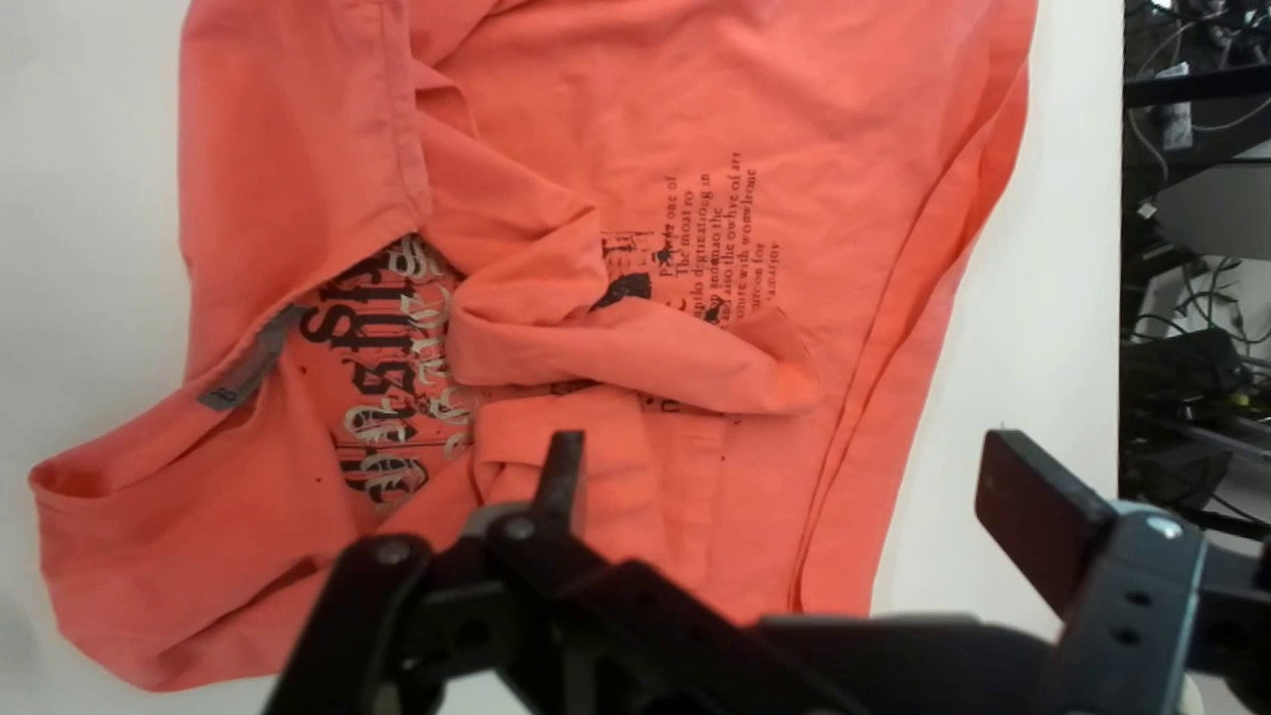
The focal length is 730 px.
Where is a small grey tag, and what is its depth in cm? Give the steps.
Location: (240, 380)
Opposite edges: (214, 408), (305, 307)
Size in the image = √((305 - 214)² + (408 - 307)²) = 136 px
Physical size ≈ 6.1 cm
Depth = focal length × physical size / size in the image = 730 × 6.1 / 136 = 32.7 cm
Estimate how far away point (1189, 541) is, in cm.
11.1
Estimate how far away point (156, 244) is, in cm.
33.7
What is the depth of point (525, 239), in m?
0.355
